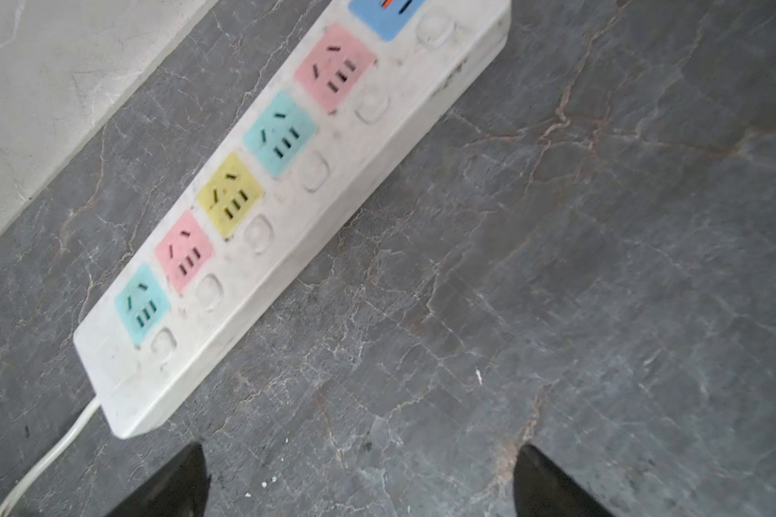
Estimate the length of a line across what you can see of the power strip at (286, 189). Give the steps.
Real span ≈ 7.7 cm
Edges: (226, 135), (335, 233)
Span in the image = sqrt((335 - 226)^2 + (233 - 135)^2) = 147 px
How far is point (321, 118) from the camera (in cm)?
16.2
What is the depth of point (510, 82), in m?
0.167
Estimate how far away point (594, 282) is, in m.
0.146
